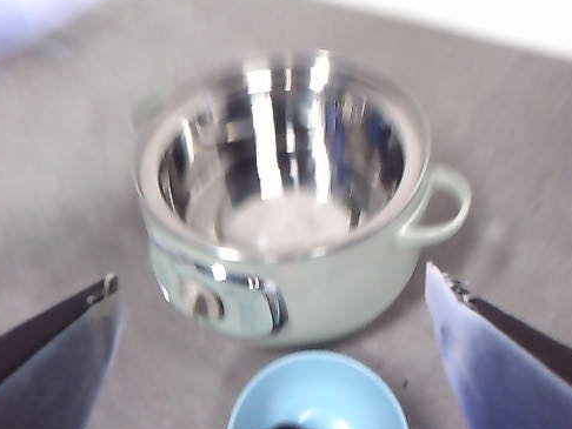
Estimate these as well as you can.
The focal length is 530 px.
In this image, the depth of the bowl at (365, 413) is roughly 39.4 cm.
The image puts the spot at (532, 270) at a depth of 48.7 cm.
Comparing the spot at (238, 428) and the spot at (501, 185), the smaller distance from the camera belongs to the spot at (238, 428).
The z-distance from the camera to the spot at (106, 188) is 60.5 cm.
The estimated distance from the spot at (106, 188) to the bowl at (365, 413) is 37.9 cm.
From where the picture was taken, the spot at (440, 32) is about 75.1 cm away.
Of the spot at (281, 234) and the spot at (39, 182), the camera is farther from the spot at (39, 182).
